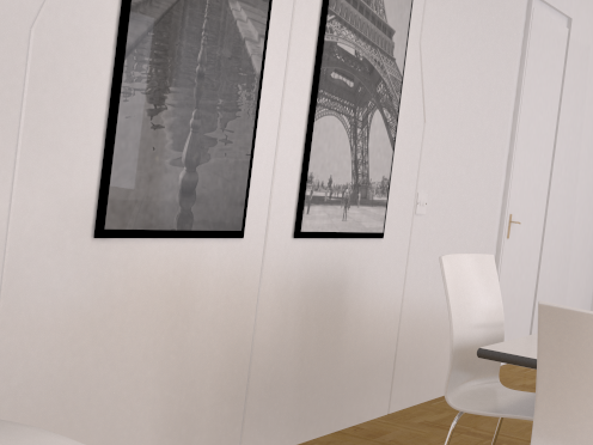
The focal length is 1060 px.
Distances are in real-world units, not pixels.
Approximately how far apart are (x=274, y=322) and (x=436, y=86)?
5.44 feet

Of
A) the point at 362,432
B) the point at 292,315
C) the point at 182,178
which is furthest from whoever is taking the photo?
the point at 362,432

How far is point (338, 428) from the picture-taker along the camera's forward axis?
15.8ft

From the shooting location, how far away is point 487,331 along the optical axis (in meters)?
3.70

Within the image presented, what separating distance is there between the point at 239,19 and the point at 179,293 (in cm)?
97

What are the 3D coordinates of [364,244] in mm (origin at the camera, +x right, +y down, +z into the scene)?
(306, 100, 4782)

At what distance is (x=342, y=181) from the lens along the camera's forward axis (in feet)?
14.8

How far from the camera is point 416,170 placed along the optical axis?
203 inches

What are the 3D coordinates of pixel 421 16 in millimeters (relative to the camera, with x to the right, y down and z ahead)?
(591, -977, 4973)

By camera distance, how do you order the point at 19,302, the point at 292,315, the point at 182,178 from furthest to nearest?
the point at 292,315, the point at 182,178, the point at 19,302

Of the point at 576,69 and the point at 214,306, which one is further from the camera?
the point at 576,69

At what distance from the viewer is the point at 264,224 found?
407 cm

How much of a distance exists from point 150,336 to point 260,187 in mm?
751

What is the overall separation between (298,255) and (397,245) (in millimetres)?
904

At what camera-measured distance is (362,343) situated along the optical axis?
4.90 metres

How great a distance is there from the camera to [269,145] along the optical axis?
13.2 feet

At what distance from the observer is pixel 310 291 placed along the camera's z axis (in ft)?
14.5

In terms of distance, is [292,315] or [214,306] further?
[292,315]

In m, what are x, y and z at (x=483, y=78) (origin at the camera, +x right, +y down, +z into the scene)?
(1.02, -0.79, 5.72)

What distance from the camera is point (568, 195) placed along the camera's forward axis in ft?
25.8

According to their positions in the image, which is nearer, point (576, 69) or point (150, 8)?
point (150, 8)

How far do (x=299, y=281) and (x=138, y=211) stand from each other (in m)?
1.09

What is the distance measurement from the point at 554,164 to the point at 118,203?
4.69 m
